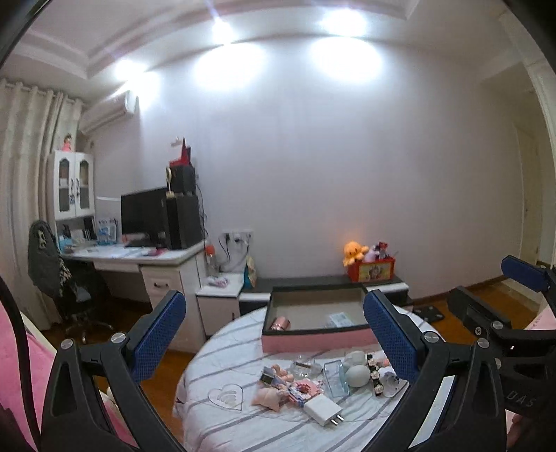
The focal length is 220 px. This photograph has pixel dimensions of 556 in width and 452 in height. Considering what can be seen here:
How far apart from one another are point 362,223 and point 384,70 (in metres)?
1.413

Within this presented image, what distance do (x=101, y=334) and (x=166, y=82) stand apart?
2.339m

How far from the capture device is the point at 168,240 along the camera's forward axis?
51.02 inches

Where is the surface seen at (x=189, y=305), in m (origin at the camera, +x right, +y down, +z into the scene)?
(-0.545, 0.490, 1.192)

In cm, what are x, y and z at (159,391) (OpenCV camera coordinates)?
(-66.5, 94.0, 81.1)

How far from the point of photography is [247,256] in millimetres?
1516

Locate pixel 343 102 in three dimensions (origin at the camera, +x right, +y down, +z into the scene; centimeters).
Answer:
(51.7, -96.6, 143.5)

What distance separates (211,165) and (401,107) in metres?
1.662

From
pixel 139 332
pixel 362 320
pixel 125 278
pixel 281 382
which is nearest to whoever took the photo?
pixel 139 332

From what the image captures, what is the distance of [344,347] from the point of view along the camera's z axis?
1.270ft

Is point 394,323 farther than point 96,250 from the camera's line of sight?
No

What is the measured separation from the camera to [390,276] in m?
1.355

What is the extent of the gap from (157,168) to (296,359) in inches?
70.43

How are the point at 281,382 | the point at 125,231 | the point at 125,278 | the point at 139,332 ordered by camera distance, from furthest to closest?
the point at 125,278 > the point at 125,231 > the point at 281,382 > the point at 139,332

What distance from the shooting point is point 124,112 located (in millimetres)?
1441

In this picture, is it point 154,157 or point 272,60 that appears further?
point 154,157

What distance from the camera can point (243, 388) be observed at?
0.956 ft

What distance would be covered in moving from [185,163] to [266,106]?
2.447ft

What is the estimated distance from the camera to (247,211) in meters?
1.576

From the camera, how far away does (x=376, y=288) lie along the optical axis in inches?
49.89

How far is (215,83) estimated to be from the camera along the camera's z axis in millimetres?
1477

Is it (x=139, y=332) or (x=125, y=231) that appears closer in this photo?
(x=139, y=332)

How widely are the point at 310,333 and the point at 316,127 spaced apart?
145.7 cm
